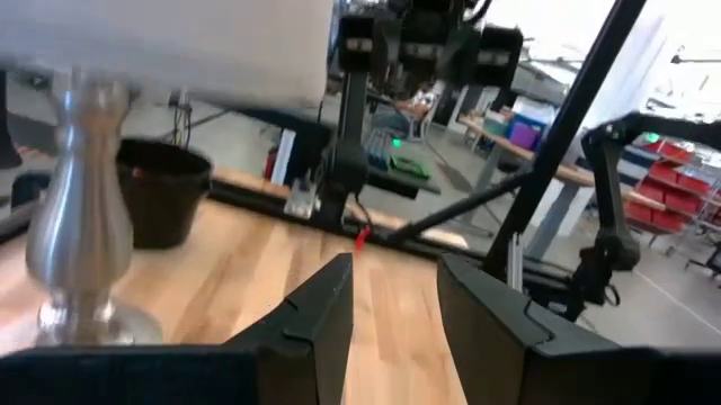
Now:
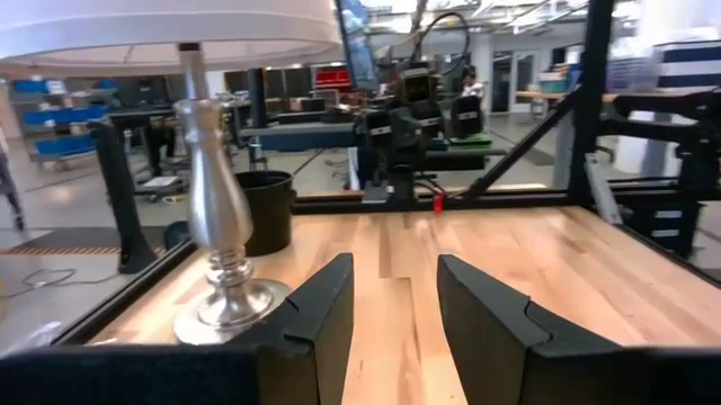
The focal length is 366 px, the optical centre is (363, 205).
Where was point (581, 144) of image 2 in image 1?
[513, 220]
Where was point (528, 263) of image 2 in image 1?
[432, 343]
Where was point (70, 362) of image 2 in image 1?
on the gripper
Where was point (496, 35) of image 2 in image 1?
hidden
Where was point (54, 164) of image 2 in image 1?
out of view
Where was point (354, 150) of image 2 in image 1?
[291, 135]
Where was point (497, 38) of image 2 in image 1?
hidden
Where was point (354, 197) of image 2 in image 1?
[276, 198]
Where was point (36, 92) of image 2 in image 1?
out of view
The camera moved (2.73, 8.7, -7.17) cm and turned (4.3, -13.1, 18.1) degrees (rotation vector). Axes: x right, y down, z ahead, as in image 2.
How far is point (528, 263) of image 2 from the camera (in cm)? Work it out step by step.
In image 1: (432, 343)
Lens distortion: small
Corrected for the turn = (432, 343) rotated by (-4.3, 13.1, -18.1) degrees = (577, 343)
Parallax in y = 343 − 263 = 80 px
Pixels from centre = 343 − 205 = 138 px
Depth = (focal length × move down − pixels from centre × move ahead) ÷ parallax = (366 × 8.7 − 138 × (-7.17)) ÷ 80 = (3184.2 − (-989.46)) ÷ 80 = 4173.66 ÷ 80 = 52.2 cm
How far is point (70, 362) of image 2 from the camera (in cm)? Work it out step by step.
In image 1: it moves with the camera, so can't triangulate
Depth ≈ 3.5 cm
